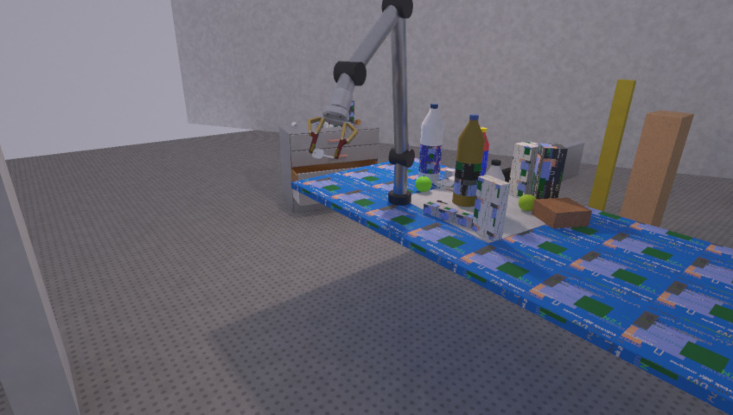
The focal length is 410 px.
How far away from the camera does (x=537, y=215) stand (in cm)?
135.5

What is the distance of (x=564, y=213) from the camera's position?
1265 millimetres

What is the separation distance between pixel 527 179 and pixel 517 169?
0.169ft

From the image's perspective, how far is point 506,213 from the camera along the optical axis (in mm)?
1385

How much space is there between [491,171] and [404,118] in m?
0.323

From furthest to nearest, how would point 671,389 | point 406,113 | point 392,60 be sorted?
point 671,389, point 406,113, point 392,60

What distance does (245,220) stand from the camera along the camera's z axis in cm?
280.3

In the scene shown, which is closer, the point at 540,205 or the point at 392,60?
the point at 392,60

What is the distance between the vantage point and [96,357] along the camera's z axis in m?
1.571

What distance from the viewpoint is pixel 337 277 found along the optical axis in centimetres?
213.2

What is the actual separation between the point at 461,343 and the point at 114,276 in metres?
1.743

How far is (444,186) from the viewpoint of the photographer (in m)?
1.607

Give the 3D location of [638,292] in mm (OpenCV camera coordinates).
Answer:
(630, 197, 955)

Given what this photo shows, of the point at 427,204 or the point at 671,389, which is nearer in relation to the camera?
the point at 427,204

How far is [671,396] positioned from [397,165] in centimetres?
125.4

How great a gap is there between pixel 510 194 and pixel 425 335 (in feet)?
2.210

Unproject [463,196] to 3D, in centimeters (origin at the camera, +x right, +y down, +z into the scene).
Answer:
(33.7, -3.7, 142.7)

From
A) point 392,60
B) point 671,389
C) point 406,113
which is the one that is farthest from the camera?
point 671,389

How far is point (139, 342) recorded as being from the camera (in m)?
1.651

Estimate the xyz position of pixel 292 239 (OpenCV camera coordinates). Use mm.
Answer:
(-456, 195, 2545)

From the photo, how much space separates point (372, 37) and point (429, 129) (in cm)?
54.3

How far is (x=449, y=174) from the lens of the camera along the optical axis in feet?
5.642

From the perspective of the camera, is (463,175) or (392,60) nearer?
(392,60)
